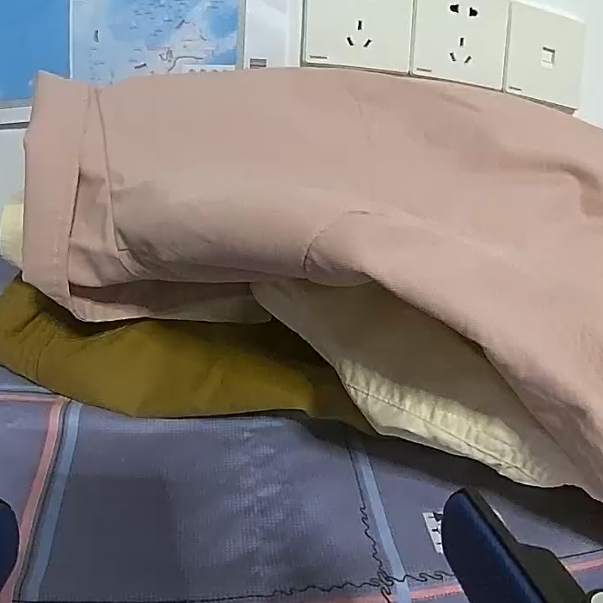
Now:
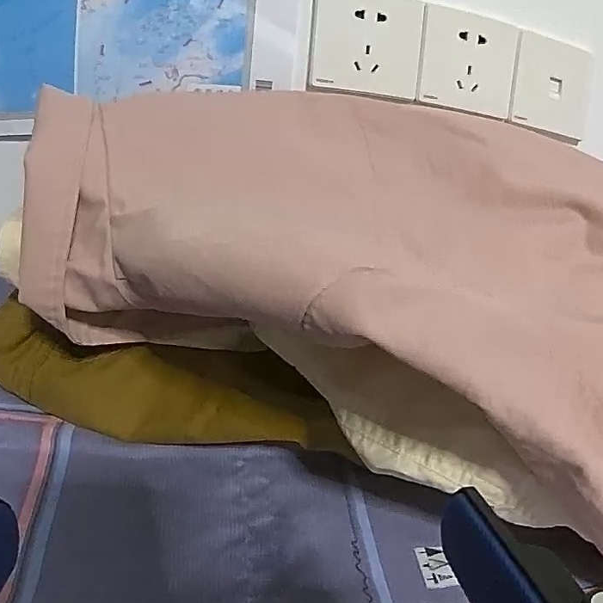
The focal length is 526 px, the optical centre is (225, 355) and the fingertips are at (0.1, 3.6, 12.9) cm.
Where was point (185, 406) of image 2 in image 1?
[191, 378]
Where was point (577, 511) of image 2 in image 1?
[583, 460]
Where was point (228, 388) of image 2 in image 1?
[233, 357]
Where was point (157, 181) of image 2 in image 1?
[156, 157]
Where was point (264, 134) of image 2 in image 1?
[259, 108]
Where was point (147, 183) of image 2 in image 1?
[146, 159]
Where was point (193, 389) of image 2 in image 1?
[199, 360]
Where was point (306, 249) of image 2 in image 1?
[304, 200]
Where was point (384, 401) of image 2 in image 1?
[388, 356]
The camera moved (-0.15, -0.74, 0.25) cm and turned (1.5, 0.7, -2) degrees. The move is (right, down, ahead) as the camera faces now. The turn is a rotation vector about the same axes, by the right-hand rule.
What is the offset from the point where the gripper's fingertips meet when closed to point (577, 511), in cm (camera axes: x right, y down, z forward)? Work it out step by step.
Same point in image 1: (583, 460)
Lens distortion: too large to triangulate
Estimated depth: about 18.0 cm
Right of the camera: about 15.0 cm
Down from the camera: about 6.7 cm
Offset = (right, down, depth) - fingertips = (15.0, 6.7, 18.0) - (0.1, 3.6, 12.9) = (14.9, 3.1, 5.1) cm
Would closing now pinch that exact spot? no
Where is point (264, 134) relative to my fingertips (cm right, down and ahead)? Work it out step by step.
Same point in image 1: (259, 108)
Lens distortion: too large to triangulate
Estimated depth: about 29.0 cm
Right of the camera: about 2.3 cm
Down from the camera: about -13.0 cm
Offset = (right, down, depth) - fingertips = (2.3, -13.0, 29.0) - (0.1, 3.6, 12.9) = (2.2, -16.6, 16.1) cm
Would closing now pinch that exact spot? no
